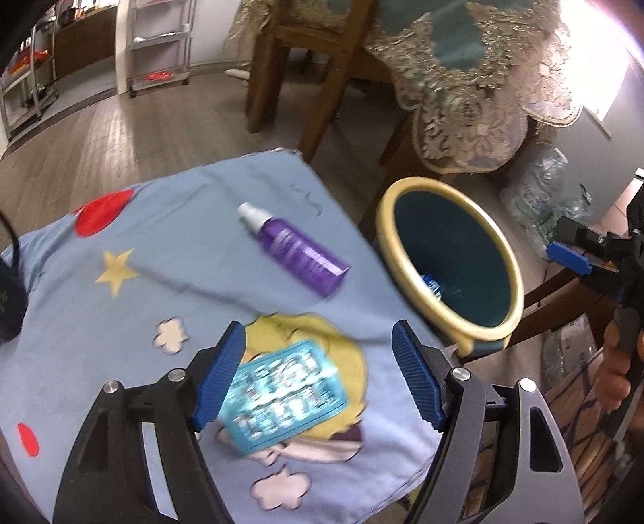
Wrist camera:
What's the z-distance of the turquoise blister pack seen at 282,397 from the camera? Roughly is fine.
approximately 6 inches

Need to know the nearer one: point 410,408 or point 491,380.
point 410,408

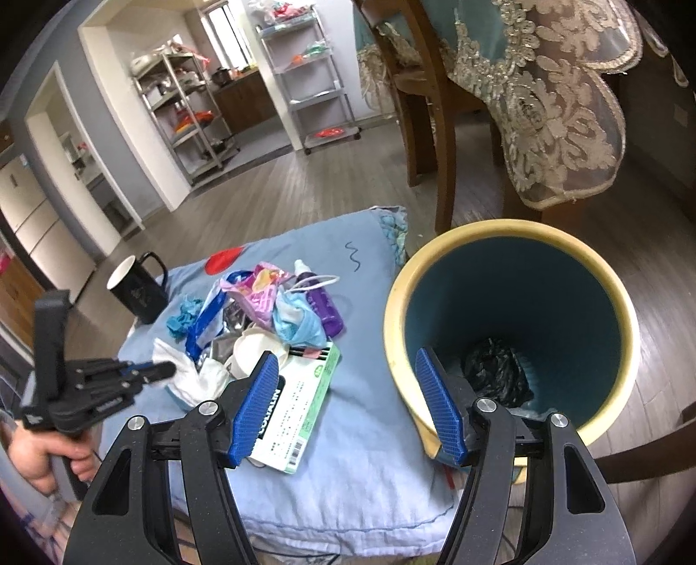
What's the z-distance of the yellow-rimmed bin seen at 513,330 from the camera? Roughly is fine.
approximately 14 inches

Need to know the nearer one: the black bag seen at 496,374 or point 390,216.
the black bag seen at 496,374

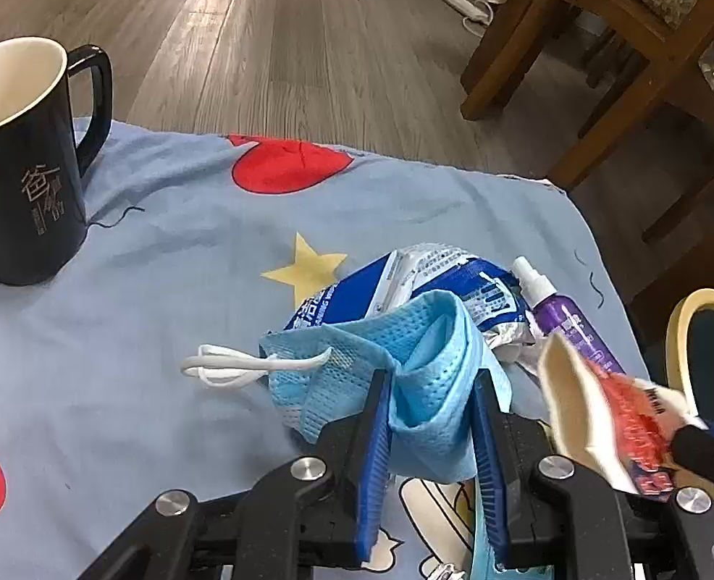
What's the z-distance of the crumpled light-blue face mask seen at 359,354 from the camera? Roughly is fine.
approximately 5 inches

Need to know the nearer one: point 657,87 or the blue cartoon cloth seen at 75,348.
the blue cartoon cloth seen at 75,348

